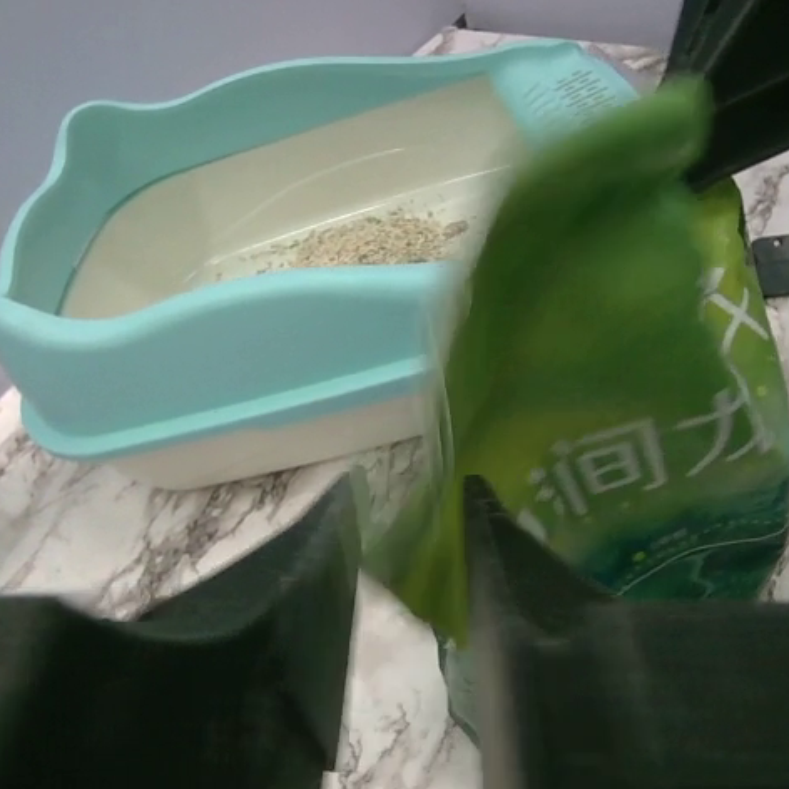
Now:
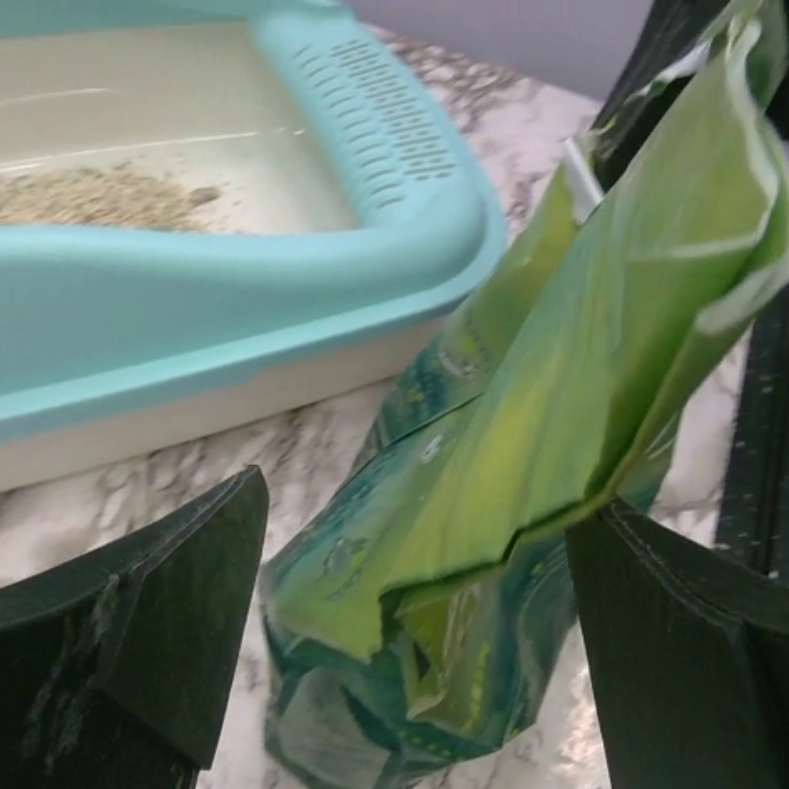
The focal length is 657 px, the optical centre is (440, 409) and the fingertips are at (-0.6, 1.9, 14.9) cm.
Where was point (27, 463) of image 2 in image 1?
[301, 447]
